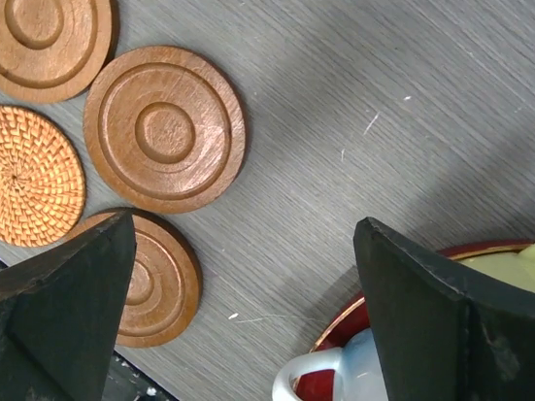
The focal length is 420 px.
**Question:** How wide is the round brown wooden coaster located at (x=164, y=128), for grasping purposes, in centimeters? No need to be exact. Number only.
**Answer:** 11

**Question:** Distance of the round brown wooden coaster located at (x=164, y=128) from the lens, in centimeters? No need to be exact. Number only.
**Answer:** 27

